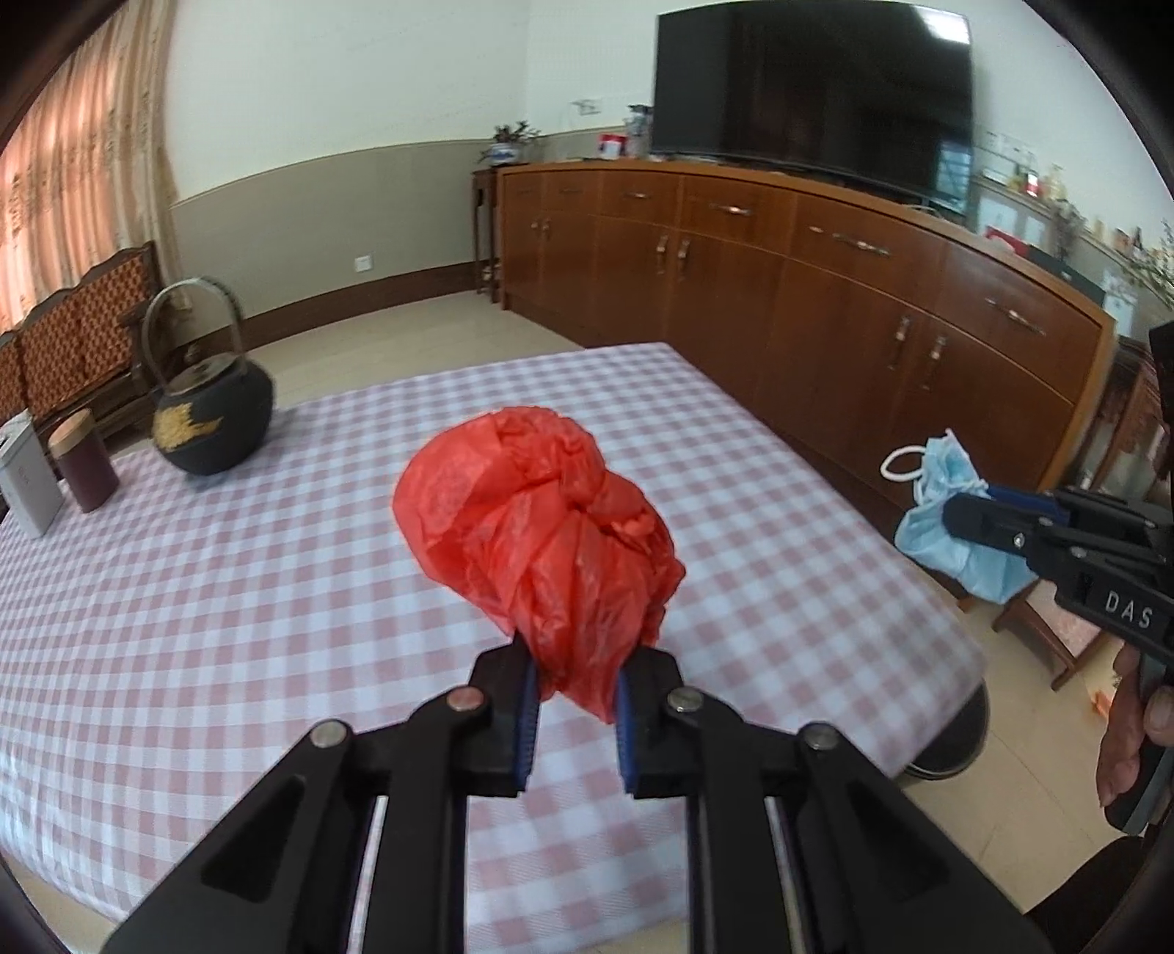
Picture-wise, does getting the wooden sideboard located at <844, 309> to the mask require moving it down or up?
down
Looking at this image, is the black iron kettle placed to the right or the left of the crumpled red plastic bag located at <540, 525>?
left
When the wooden sideboard located at <844, 309> is the comparison point, does the mask sit closer to the camera or farther from it?
closer
Which horizontal direction does the mask take toward the crumpled red plastic bag located at <540, 525> in this image, right or left?
left
In camera depth, does carrying the black iron kettle to the mask take it farther from the lens or closer to the lens?
closer
Someone wants to drag the black iron kettle to the wooden sideboard located at <844, 309>. Do they drag it right or left in the picture?
right
Which way does the wooden sideboard located at <844, 309> have to go in the picture to reach the crumpled red plastic bag located at <540, 525>? Up or down?
down
To end up at the crumpled red plastic bag located at <540, 525>, does the wooden sideboard located at <844, 309> have to move farther from the camera or closer to it?
closer
